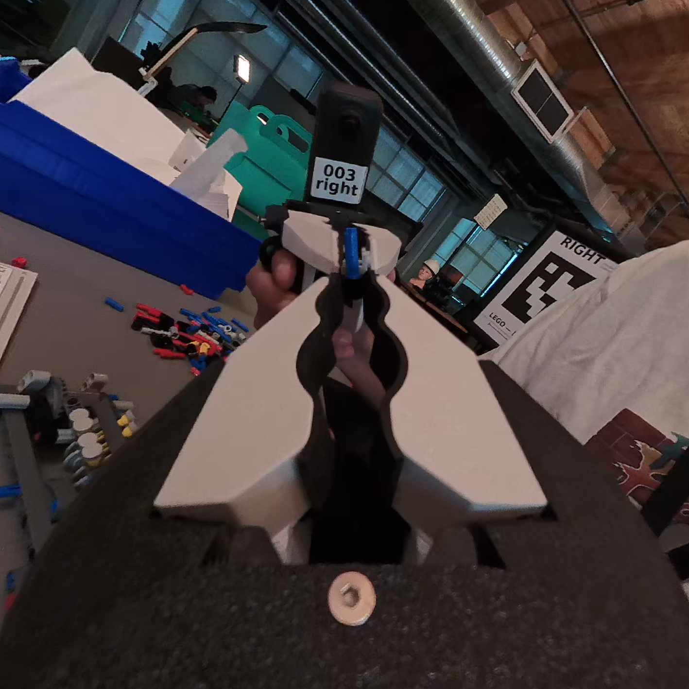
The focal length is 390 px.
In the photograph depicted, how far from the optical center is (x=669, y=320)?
329 mm

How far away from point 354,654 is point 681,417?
343mm

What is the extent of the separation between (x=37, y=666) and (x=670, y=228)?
19.544 feet

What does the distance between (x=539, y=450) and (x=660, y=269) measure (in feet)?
1.34

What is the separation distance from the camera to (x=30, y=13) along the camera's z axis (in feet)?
15.04

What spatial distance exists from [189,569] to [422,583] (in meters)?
0.03

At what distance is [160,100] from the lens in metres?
3.73

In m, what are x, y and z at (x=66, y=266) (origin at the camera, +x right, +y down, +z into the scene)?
(-0.253, -0.073, 0.365)

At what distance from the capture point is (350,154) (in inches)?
10.88

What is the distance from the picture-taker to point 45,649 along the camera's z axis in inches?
2.04

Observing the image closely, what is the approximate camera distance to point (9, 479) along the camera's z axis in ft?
0.63

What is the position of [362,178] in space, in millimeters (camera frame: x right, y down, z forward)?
(15, -126, 289)

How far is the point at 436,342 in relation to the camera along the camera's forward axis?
10.1cm

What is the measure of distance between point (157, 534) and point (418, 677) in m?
0.04

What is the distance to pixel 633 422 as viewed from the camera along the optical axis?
11.96 inches

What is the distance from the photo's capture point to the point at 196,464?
2.87 inches

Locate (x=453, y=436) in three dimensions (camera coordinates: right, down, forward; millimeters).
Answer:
(22, 18, 77)

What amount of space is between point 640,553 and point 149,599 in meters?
0.07
